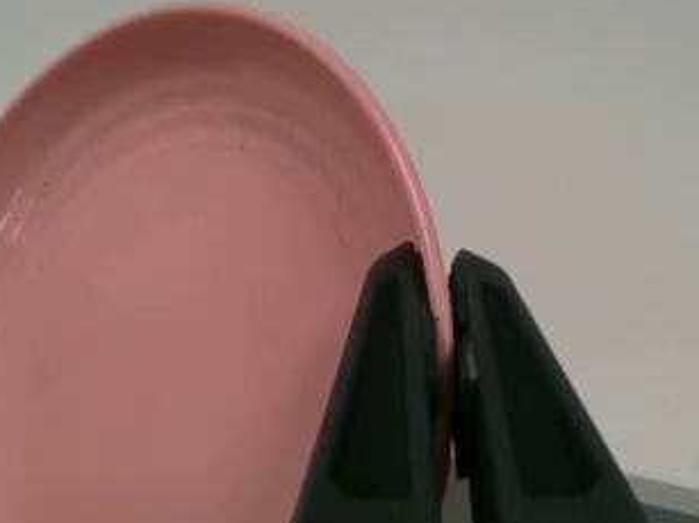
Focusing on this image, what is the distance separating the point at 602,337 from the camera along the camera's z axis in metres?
0.401

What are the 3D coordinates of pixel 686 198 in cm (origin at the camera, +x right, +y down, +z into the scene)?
(22.4, -4.1, 48.5)

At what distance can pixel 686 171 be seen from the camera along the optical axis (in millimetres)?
509

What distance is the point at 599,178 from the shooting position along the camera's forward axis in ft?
1.703

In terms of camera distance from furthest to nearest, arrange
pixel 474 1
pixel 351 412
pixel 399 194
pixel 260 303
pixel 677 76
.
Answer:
pixel 474 1, pixel 677 76, pixel 260 303, pixel 399 194, pixel 351 412

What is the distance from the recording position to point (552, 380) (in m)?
0.090

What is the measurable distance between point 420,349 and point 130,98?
0.353 feet

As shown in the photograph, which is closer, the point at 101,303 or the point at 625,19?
the point at 101,303

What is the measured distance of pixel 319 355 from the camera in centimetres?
13.8

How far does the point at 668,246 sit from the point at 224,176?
1.204ft

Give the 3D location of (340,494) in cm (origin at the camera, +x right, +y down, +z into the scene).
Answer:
(-0.1, 2.4, 7.7)

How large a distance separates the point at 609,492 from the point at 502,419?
0.015 meters

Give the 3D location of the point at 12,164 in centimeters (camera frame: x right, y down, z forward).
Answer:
(-8.1, -2.3, 18.2)

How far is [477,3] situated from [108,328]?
71.8 centimetres

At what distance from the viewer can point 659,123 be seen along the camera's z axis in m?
0.564

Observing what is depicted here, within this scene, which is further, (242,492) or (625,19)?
(625,19)

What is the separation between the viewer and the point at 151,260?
0.169 m

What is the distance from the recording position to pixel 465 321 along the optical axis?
10.2 centimetres

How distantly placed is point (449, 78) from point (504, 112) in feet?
0.275

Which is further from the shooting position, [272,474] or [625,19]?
[625,19]

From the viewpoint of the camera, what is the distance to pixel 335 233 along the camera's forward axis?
139mm

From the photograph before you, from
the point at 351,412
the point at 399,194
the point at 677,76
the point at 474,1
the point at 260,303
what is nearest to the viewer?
the point at 351,412

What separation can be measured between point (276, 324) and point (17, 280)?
3.12 inches
